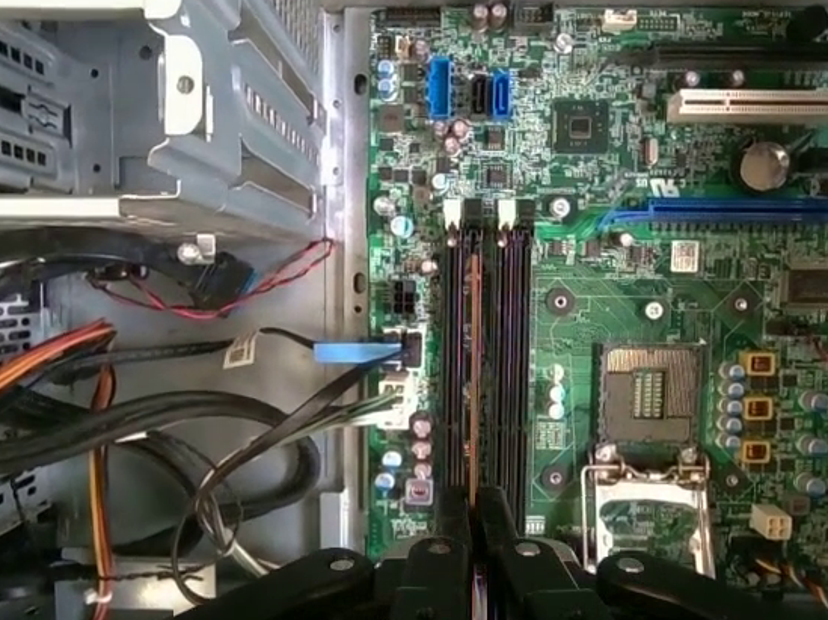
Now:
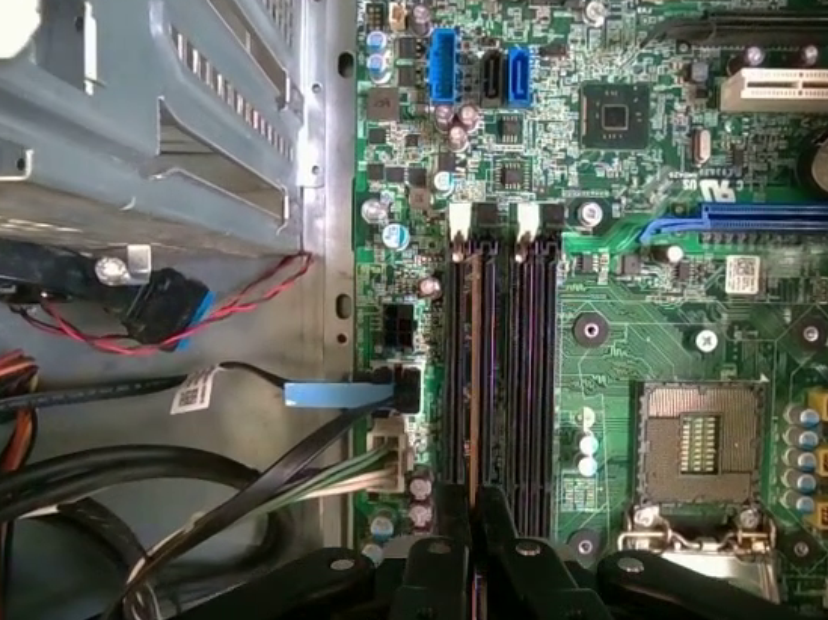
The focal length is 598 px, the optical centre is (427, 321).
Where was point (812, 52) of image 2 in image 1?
[738, 75]
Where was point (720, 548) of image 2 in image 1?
[663, 478]
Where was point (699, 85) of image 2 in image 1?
[649, 100]
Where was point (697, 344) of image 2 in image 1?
[647, 313]
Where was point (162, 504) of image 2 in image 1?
[212, 444]
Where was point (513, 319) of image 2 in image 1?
[496, 292]
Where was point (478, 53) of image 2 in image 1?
[469, 76]
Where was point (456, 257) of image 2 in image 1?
[450, 242]
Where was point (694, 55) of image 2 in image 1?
[645, 76]
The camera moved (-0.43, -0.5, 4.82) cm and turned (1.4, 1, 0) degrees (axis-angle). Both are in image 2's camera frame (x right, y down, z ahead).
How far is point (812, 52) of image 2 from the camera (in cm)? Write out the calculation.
Match in image 1: (738, 75)
Lens distortion: small
Without the rotation = (738, 75) rotated by (-1.4, -1, 0) degrees = (722, 94)
Parallax in x = 722 - 812 = -90 px
Pixels from centre = 722 - 427 = 295 px
Depth = (focal length * move right - pixels from centre * move ahead) / parallax = (598 * (-0.43) - 295 * 4.82) / (-90) = (-257.14 - 1421.9) / (-90) = -1679.04 / (-90) = 18.7 cm
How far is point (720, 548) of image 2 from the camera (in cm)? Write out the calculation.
Match in image 1: (663, 478)
Lens distortion: small
Without the rotation = (663, 478) rotated by (-1.4, -1, 0) degrees = (653, 493)
Parallax in x = 653 - 720 = -67 px
Pixels from centre = 653 - 427 = 226 px
Depth = (focal length * move right - pixels from centre * move ahead) / parallax = (598 * (-0.43) - 226 * 4.82) / (-67) = (-257.14 - 1089.32) / (-67) = -1346.46 / (-67) = 20.1 cm
